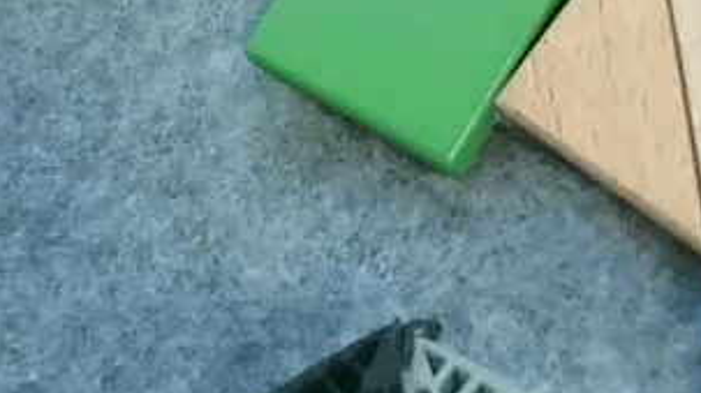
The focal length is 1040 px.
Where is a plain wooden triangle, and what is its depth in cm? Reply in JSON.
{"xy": [616, 84], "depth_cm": 13.8}
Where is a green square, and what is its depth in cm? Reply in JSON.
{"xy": [415, 10], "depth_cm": 14.5}
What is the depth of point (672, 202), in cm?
13.4
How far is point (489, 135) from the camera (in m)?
0.144
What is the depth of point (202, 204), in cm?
16.0
